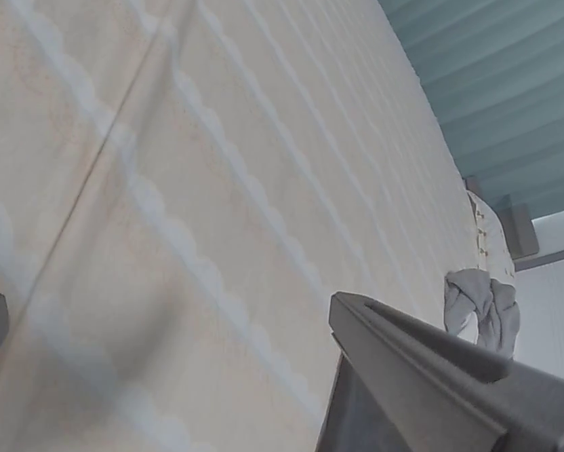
Given the spot at pixel <8, 281> and the spot at pixel <256, 85>, the farther one from the lens is the spot at pixel <256, 85>.
Of the pair the spot at pixel <171, 325> and the spot at pixel <427, 239>, the one farther out is the spot at pixel <427, 239>.
The spot at pixel <198, 134> appears at a camera distance of 20.8 cm.
The camera is separated from the spot at pixel <100, 366> by 13.5 cm.
From the spot at pixel <100, 366> to the spot at pixel <198, 134> it is 14.1 cm.
The image puts the spot at pixel <205, 111> at a depth of 21.6 cm.
The direct distance between the spot at pixel <256, 85> and the spot at pixel <171, 325> works out to 19.8 cm.
